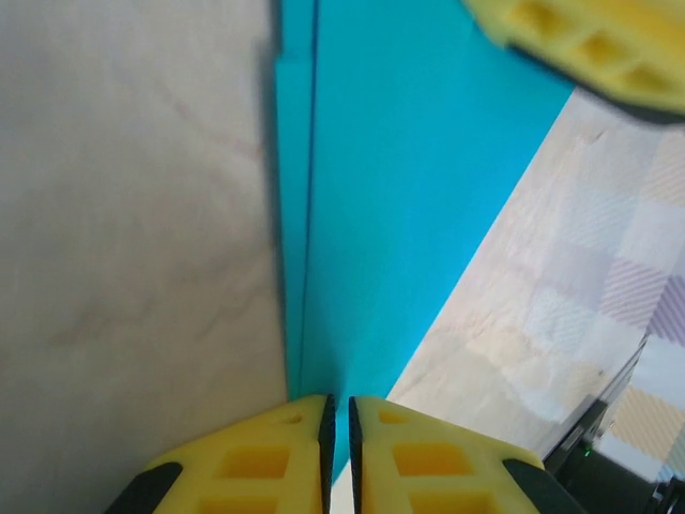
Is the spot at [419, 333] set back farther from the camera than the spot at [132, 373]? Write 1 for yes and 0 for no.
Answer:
1
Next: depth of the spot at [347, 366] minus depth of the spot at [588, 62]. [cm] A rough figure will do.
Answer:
2
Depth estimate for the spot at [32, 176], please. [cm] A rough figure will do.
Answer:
4
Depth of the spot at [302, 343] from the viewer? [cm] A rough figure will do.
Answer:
8
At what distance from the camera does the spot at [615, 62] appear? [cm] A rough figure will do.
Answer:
7
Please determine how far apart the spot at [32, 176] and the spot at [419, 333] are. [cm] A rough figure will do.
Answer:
9
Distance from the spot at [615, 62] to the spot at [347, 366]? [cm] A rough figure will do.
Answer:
7
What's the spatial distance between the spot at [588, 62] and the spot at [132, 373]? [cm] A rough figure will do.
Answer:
9
